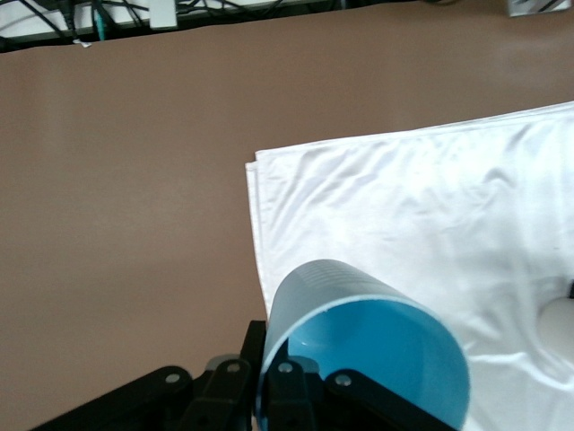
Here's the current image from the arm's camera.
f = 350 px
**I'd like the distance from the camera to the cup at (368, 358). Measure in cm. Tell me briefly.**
The cup at (368, 358) is at a depth of 18.7 centimetres.

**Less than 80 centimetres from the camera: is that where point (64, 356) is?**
Yes

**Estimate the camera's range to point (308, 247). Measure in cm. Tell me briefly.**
Point (308, 247) is at a depth of 51.8 centimetres.

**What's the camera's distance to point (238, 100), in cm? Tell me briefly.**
Relative to the camera, point (238, 100) sits at a depth of 51.3 centimetres.

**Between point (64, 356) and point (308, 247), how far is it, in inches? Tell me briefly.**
The segment joining point (308, 247) and point (64, 356) has a length of 16.4 inches.

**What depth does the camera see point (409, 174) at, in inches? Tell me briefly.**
The z-distance from the camera to point (409, 174) is 20.0 inches.

